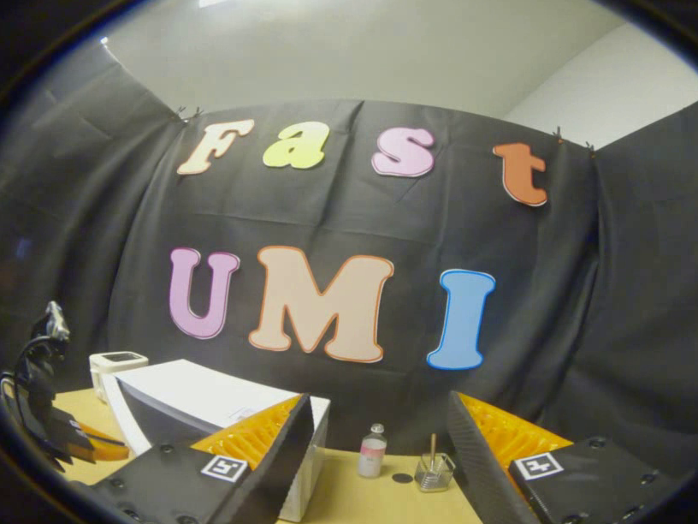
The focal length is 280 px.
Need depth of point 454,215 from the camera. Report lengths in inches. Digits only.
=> 24.7
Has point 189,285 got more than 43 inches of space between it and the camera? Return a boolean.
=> false
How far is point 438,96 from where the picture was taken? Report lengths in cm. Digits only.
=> 130.8
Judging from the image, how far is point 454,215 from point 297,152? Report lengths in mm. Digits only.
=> 465
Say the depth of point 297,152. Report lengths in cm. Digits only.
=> 70.1
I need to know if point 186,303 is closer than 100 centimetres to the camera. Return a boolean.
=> true
